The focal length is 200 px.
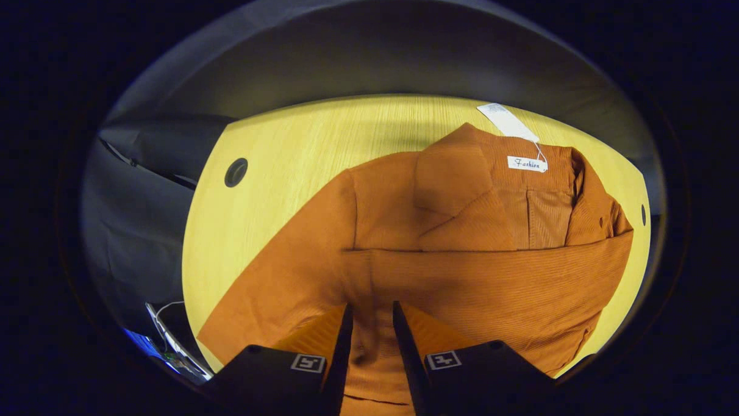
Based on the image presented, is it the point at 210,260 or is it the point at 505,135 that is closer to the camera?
the point at 505,135

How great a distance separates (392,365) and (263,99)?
1.404ft

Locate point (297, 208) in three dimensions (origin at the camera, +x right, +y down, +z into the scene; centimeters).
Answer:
(-8.0, 0.0, 20.8)

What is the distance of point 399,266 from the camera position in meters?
0.154

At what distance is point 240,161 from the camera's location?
0.263m

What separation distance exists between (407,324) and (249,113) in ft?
1.405

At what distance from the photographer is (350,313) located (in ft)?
0.390

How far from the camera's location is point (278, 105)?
26.9 cm

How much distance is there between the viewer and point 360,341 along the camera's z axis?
0.141 metres

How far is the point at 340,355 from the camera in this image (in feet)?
0.220

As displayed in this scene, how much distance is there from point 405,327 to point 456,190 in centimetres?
13.5

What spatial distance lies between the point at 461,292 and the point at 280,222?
7.94 inches

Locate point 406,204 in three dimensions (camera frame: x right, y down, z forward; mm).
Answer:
(34, -4, 174)

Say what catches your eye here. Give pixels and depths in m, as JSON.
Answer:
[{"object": "garment", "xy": [467, 280], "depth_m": 0.135}]

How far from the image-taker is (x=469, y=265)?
0.140 m

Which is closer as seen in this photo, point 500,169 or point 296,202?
point 500,169

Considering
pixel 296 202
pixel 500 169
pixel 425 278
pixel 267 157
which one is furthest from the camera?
pixel 267 157

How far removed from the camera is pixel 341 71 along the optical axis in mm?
180
